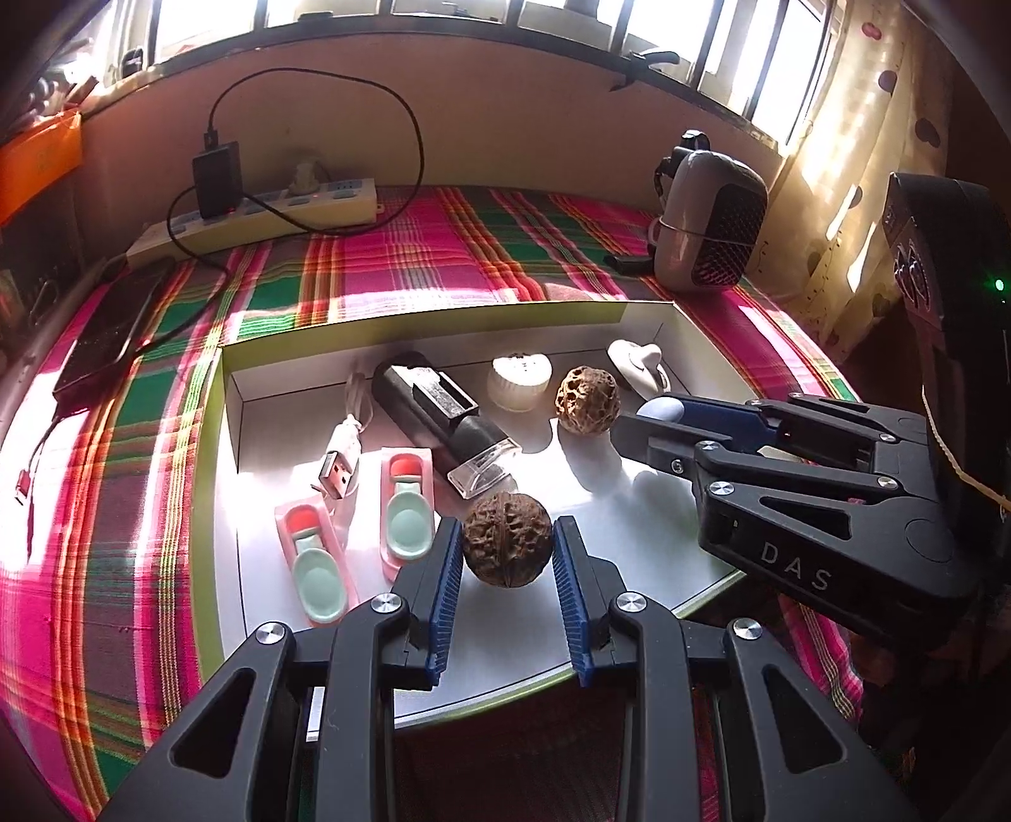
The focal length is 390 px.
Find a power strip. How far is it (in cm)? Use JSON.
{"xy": [342, 203], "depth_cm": 27.1}
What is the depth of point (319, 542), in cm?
10.5
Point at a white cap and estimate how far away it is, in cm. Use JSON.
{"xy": [521, 378], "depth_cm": 16.6}
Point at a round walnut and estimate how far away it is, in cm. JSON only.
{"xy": [507, 532], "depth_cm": 11.1}
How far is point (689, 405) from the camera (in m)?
0.151
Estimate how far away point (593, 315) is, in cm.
19.6
